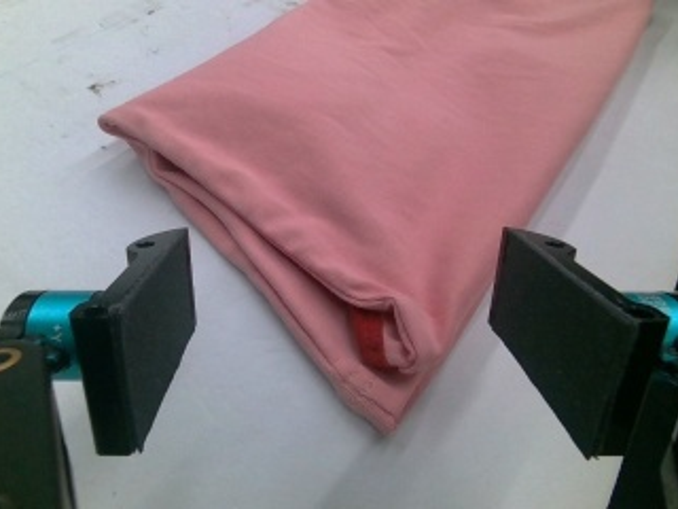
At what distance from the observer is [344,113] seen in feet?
0.664

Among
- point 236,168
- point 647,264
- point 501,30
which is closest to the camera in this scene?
point 236,168

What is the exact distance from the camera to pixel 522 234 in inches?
4.14

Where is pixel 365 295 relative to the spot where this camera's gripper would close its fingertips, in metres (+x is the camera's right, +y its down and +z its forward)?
(0.008, 0.006, 0.035)

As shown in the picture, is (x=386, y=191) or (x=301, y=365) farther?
(x=386, y=191)

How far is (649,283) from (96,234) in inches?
8.60

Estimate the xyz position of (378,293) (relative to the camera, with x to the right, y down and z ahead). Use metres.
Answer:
(0.012, 0.012, 0.149)

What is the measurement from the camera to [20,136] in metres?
0.191

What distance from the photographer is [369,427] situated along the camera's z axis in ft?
0.467

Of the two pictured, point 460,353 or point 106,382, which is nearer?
point 106,382

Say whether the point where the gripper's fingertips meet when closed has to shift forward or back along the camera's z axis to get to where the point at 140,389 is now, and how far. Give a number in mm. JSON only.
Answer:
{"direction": "back", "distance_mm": 40}

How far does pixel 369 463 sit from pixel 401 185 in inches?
4.17

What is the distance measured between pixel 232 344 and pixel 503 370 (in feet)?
0.303

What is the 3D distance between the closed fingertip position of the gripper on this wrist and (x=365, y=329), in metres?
0.037

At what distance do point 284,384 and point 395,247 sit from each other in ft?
0.205

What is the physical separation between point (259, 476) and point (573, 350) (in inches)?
3.58

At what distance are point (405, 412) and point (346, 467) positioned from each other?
2.5 centimetres

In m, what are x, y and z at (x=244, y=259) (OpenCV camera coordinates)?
(-0.035, 0.002, 0.166)

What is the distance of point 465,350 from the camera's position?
16.3 centimetres

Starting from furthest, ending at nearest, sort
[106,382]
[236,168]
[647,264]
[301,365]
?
[647,264]
[236,168]
[301,365]
[106,382]

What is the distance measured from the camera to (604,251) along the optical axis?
0.200 m

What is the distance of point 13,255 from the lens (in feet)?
0.516

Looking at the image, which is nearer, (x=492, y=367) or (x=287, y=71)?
(x=492, y=367)

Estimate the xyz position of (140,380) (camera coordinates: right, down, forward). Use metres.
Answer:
(-0.033, 0.021, 0.074)

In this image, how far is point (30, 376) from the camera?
0.058 meters

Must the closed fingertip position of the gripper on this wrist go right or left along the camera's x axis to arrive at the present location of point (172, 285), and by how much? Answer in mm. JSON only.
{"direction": "left", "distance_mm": 35}

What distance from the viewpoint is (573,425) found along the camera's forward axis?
8.4 centimetres
